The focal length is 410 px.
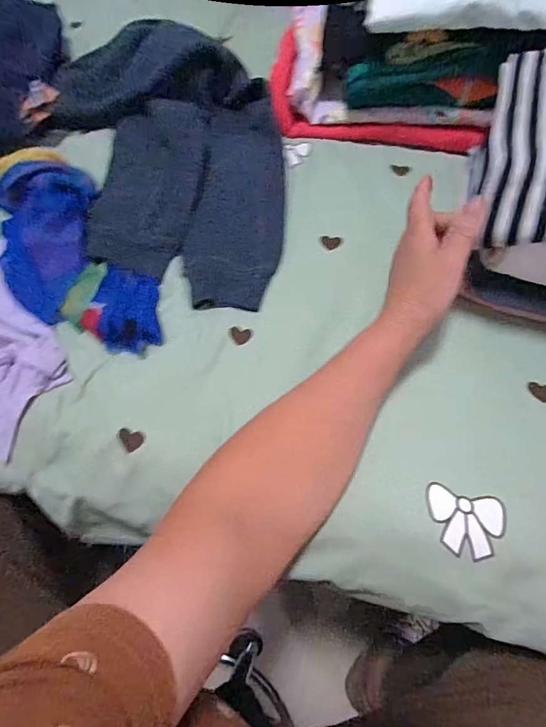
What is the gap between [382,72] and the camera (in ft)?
1.616

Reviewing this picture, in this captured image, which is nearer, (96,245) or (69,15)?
(96,245)

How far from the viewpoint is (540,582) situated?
322 millimetres

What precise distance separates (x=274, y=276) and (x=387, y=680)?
61.6 cm

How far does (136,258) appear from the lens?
1.555 ft

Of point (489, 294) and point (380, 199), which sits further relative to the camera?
point (380, 199)

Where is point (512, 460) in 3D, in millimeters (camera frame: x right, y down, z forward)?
(208, 85, 357)

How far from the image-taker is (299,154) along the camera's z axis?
1.763 feet

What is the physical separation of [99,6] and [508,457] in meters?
0.992

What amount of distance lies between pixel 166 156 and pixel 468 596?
575mm

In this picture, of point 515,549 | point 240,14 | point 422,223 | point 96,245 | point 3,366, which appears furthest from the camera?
point 240,14

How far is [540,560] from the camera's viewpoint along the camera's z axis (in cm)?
32.5

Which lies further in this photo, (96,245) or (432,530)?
(96,245)

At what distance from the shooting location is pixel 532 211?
1.107ft

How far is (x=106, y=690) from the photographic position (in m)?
0.178

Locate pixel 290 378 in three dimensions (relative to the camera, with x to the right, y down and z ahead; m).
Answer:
(0.018, 0.015, 0.421)

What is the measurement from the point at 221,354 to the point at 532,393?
30.4cm

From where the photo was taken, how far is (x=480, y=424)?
37.7cm

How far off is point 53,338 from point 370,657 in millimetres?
657

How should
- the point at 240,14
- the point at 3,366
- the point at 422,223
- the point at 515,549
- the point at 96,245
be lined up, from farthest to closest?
1. the point at 240,14
2. the point at 96,245
3. the point at 3,366
4. the point at 422,223
5. the point at 515,549

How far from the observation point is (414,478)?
1.165 feet

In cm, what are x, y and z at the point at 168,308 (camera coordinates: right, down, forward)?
(-11.6, -6.1, 45.6)

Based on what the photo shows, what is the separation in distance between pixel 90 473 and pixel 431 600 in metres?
0.313
